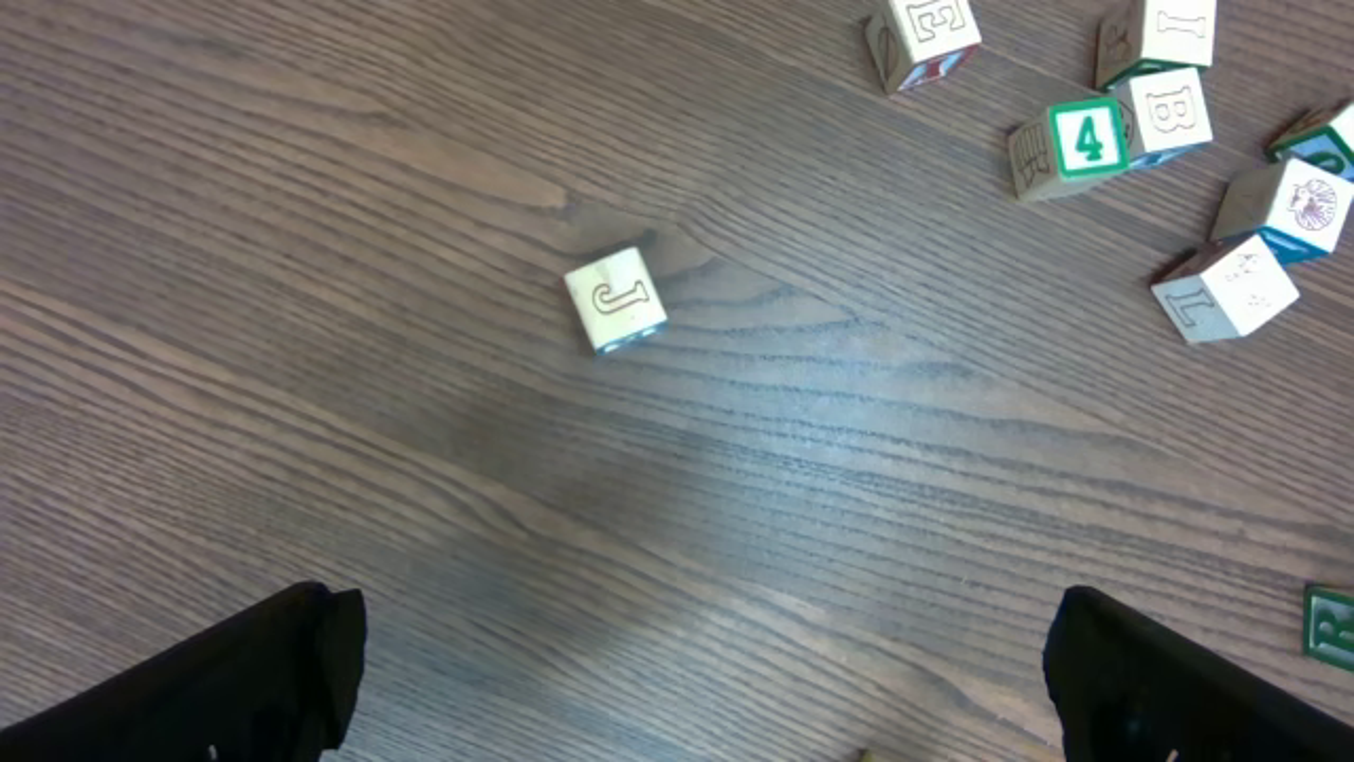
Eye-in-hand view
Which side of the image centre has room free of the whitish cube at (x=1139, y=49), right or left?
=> left
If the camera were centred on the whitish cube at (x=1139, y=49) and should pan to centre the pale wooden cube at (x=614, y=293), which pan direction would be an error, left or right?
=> right
